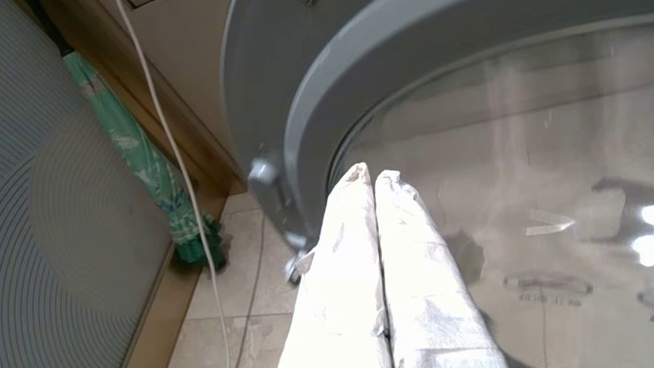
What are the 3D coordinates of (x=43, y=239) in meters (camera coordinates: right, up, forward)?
(-0.621, -0.121, 1.077)

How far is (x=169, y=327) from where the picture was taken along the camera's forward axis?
1.30m

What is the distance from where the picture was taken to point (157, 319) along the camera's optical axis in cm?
129.3

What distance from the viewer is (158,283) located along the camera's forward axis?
1340 mm

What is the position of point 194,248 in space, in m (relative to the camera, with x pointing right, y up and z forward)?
(-0.373, -0.182, 1.383)

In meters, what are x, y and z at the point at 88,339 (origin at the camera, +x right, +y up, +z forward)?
(-0.561, -0.364, 1.140)

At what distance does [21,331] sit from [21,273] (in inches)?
4.65

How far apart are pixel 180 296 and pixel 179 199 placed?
10.82 inches

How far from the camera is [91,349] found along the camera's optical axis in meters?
1.14

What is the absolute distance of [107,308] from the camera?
1.21 meters

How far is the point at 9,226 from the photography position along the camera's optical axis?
3.317 ft

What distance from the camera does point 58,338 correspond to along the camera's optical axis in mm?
1068

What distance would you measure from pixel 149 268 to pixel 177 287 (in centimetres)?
9.2

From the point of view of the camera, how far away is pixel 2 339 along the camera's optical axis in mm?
959

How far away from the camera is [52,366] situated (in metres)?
1.04
